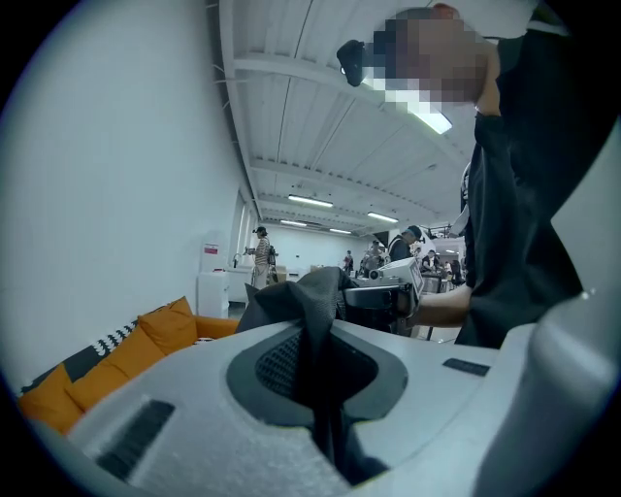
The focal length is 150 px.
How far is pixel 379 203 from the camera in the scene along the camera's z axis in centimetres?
362.6

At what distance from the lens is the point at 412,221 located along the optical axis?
151.95 inches

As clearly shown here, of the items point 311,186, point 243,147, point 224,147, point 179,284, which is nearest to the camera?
point 179,284

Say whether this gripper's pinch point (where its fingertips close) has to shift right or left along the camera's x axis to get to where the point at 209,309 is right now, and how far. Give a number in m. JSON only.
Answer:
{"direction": "left", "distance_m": 1.059}

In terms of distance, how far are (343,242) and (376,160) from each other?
2970 millimetres

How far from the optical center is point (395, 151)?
173.5 centimetres

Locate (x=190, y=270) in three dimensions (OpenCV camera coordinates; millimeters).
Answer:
(-1135, 193, 1169)

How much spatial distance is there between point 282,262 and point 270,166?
277.5cm

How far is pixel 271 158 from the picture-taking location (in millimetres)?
2292

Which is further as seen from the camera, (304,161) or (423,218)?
(423,218)

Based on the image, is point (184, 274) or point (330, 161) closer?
point (184, 274)

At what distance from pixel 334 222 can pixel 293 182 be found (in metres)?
1.86

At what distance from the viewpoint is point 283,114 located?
1.34 meters

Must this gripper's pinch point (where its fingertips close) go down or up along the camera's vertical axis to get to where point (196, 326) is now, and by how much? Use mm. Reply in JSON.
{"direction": "down", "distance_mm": 540}

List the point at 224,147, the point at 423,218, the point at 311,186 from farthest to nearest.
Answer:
1. the point at 423,218
2. the point at 311,186
3. the point at 224,147

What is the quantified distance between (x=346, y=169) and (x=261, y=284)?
257.4 centimetres

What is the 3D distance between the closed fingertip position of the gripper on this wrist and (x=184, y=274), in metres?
1.49

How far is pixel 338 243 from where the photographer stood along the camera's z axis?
471.3 cm

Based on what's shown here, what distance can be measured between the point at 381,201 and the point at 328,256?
2259mm

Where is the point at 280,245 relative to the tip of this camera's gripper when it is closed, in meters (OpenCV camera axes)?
(-0.890, -0.205, 4.282)

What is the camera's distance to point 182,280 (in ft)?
3.40

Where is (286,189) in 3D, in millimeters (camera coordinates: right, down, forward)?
(-587, -1524, 3525)

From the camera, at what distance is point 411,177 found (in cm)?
226.0

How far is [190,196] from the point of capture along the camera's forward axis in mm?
1025

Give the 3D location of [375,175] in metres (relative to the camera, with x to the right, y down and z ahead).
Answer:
(1.230, -1.422, 2.478)

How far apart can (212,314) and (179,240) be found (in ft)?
2.74
